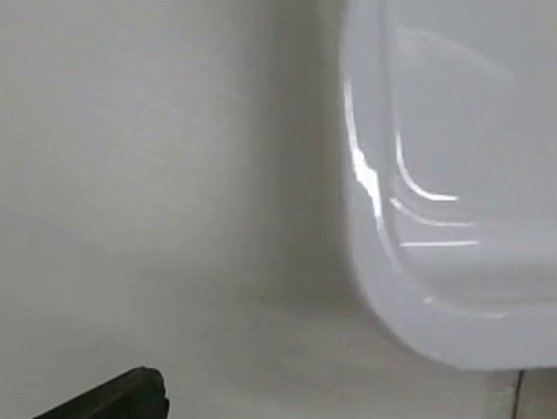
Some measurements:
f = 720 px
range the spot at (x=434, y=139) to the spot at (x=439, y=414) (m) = 0.144
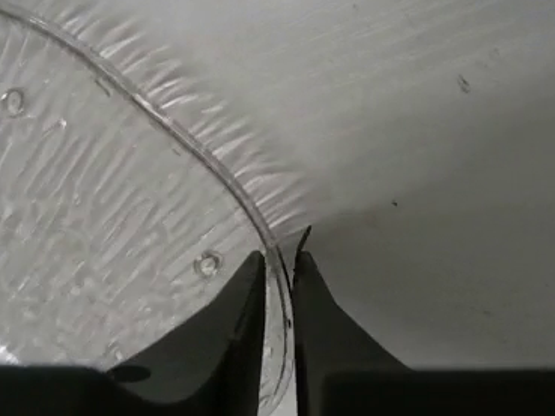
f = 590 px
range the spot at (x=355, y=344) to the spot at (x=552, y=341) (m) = 0.076
